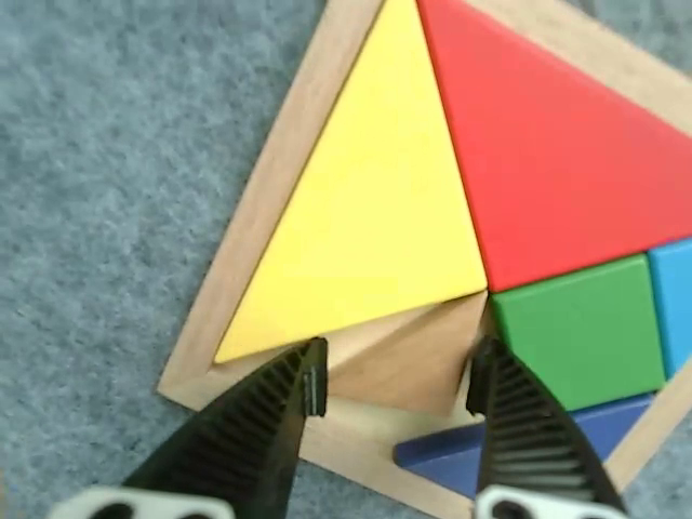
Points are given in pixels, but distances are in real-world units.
A straight line from the spot at pixel (x=262, y=96) to the spot at pixel (x=174, y=43) would be 21 millimeters long.
As far as I can tell, the spot at pixel (x=178, y=109) is 110 millimeters from the camera.
Measured in 3D, the distance from the spot at pixel (x=178, y=109) to the spot at pixel (x=227, y=446) is 73 millimeters.
Looking at the spot at pixel (x=398, y=58) and the spot at pixel (x=68, y=420), the one further back is the spot at pixel (x=68, y=420).
Between the spot at pixel (x=227, y=446) and the spot at pixel (x=262, y=96), the object deeper in the scene is the spot at pixel (x=262, y=96).
